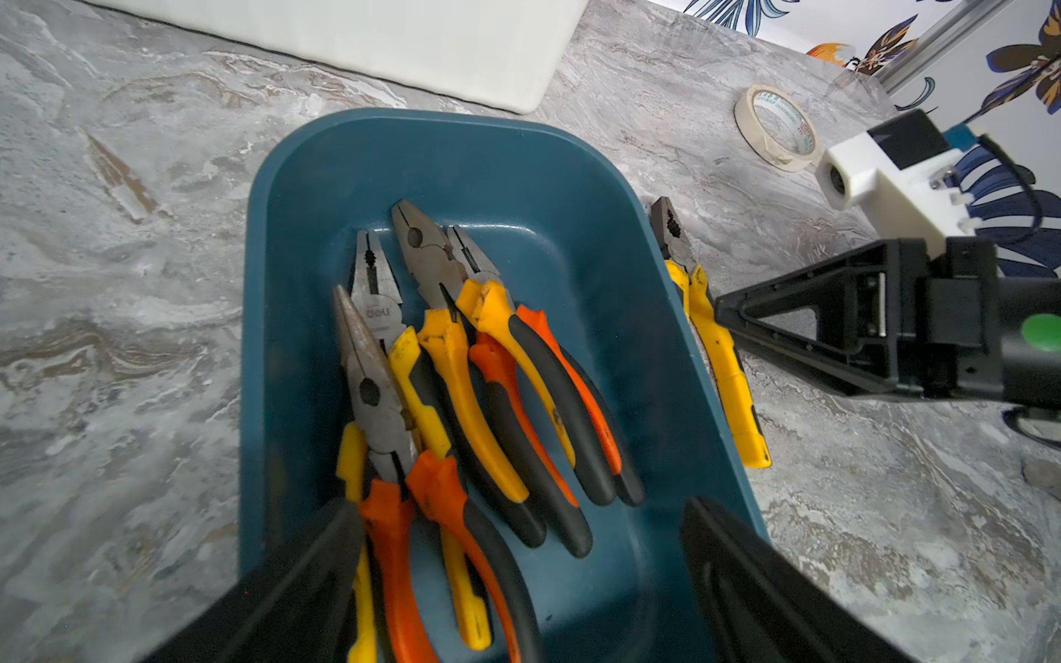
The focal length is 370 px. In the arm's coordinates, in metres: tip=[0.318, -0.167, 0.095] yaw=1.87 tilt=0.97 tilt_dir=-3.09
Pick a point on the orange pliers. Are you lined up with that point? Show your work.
Orange pliers: at (418, 475)
Going straight down, the gripper lands at: (481, 518)
Offset right in the picture ≈ -0.023 m
Offset up in the picture ≈ 0.012 m
Picture right, in the arm's axes = (cos(yaw), sin(yaw)) = (cos(1.87), sin(1.87)) = (-0.295, 0.956)
Picture up, in the arm's axes = (-sin(yaw), cos(yaw)) = (-0.956, -0.295)
Move = offset right × picture right + offset up × picture up = -0.023 × (-0.295, 0.956) + 0.012 × (-0.956, -0.295) = (-0.005, -0.026) m
New position = tip + move = (0.318, -0.167) + (-0.005, -0.026) = (0.313, -0.193) m
Distance to move = √((-0.005)² + (-0.026)²) = 0.026 m
Lined up (within 0.02 m)? 0.026 ≥ 0.02, so no
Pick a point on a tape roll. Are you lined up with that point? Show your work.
Tape roll: at (782, 153)
Going straight down, the gripper lands at: (481, 518)
Offset right in the picture ≈ 0.283 m
Offset up in the picture ≈ 0.287 m
Picture right, in the arm's axes = (cos(yaw), sin(yaw)) = (cos(1.87), sin(1.87)) = (-0.295, 0.956)
Picture up, in the arm's axes = (-sin(yaw), cos(yaw)) = (-0.956, -0.295)
Move = offset right × picture right + offset up × picture up = 0.283 × (-0.295, 0.956) + 0.287 × (-0.956, -0.295) = (-0.358, 0.186) m
New position = tip + move = (0.318, -0.167) + (-0.358, 0.186) = (-0.040, 0.019) m
Distance to move = √((-0.358)² + 0.186²) = 0.403 m
Lined up (within 0.02 m)? 0.403 ≥ 0.02, so no
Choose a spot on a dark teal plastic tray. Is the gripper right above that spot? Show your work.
Dark teal plastic tray: at (510, 178)
Going straight down, the gripper lands at: (481, 518)
Offset right in the picture ≈ 0.007 m
Offset up in the picture ≈ 0.153 m
Picture right, in the arm's axes = (cos(yaw), sin(yaw)) = (cos(1.87), sin(1.87)) = (-0.295, 0.956)
Picture up, in the arm's axes = (-sin(yaw), cos(yaw)) = (-0.956, -0.295)
Move = offset right × picture right + offset up × picture up = 0.007 × (-0.295, 0.956) + 0.153 × (-0.956, -0.295) = (-0.148, -0.038) m
New position = tip + move = (0.318, -0.167) + (-0.148, -0.038) = (0.170, -0.205) m
Distance to move = √((-0.148)² + (-0.038)²) = 0.153 m
Lined up (within 0.02 m)? 0.153 ≥ 0.02, so no
